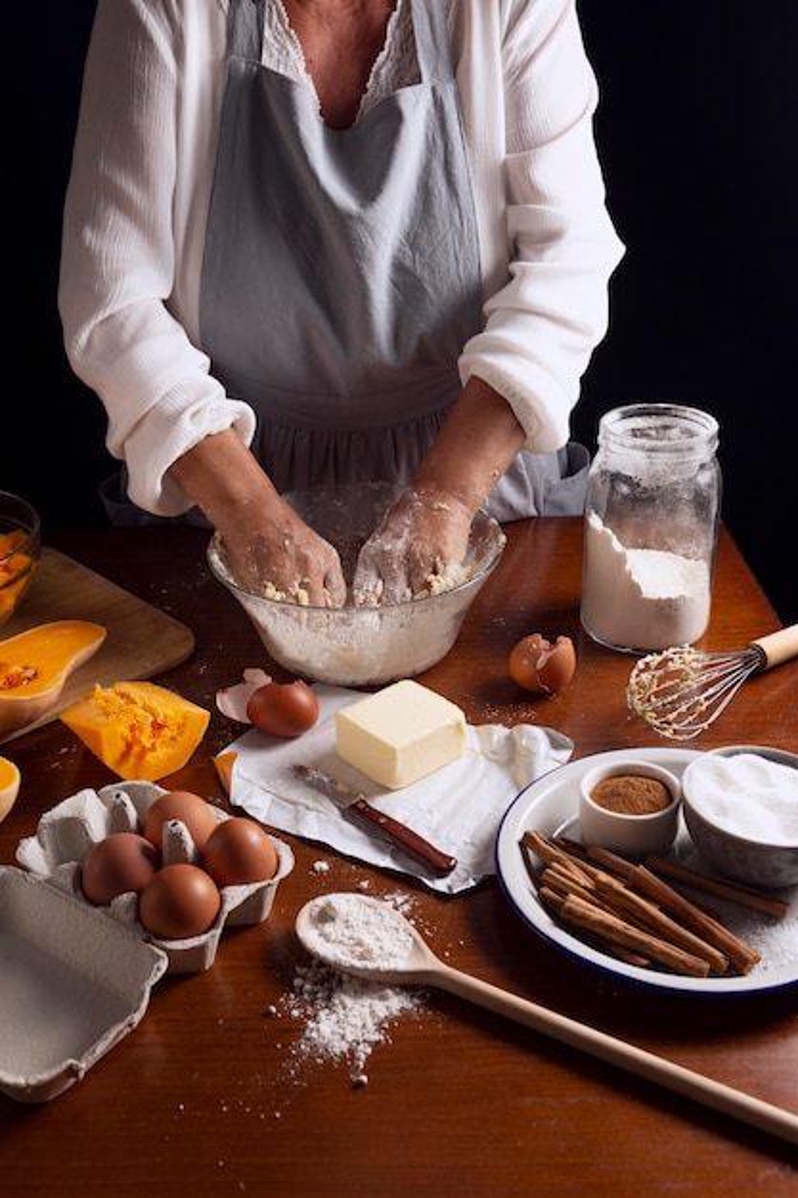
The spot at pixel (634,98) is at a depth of 195.5 cm.
